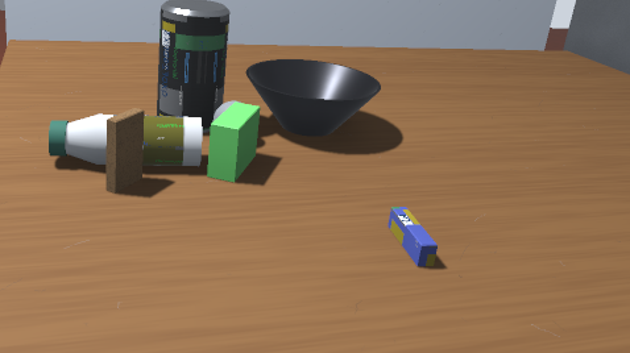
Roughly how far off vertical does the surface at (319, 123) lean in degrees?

39

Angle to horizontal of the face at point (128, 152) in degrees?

90

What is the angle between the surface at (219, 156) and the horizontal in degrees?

90

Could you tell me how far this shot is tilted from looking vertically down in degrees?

65

